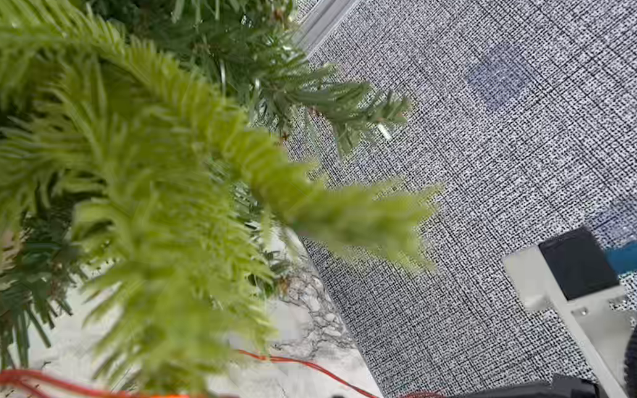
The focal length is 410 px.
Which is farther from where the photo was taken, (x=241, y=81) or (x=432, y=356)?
(x=432, y=356)

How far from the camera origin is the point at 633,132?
53.3 cm

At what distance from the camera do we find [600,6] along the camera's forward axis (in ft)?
1.81

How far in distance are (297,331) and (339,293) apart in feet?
0.65

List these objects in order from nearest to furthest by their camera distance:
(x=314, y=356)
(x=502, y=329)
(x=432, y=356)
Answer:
(x=314, y=356)
(x=502, y=329)
(x=432, y=356)

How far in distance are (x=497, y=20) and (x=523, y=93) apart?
0.10 metres

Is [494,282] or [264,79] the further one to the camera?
[494,282]

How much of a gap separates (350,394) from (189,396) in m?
0.49

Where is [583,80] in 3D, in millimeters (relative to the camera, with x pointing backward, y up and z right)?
(-557, 138, 320)

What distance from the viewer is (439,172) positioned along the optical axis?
0.63 meters

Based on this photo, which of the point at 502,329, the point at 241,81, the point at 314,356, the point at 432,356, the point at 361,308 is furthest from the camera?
the point at 361,308

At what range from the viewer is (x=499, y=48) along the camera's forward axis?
0.60 m

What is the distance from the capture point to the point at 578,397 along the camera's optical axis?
0.22 meters

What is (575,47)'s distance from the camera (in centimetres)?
56.1

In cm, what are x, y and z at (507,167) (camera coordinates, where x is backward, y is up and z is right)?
(-59.2, 4.0, 24.5)

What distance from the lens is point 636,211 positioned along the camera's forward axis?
0.53m

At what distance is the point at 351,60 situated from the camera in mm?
699

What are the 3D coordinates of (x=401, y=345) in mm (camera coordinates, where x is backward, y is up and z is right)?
(-651, -205, 118)

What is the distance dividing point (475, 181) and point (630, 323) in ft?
1.32

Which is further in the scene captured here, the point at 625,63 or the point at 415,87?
the point at 415,87

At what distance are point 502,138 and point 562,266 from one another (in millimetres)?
395

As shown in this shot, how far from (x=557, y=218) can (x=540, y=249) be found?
367mm

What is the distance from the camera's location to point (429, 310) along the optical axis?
63.4 centimetres
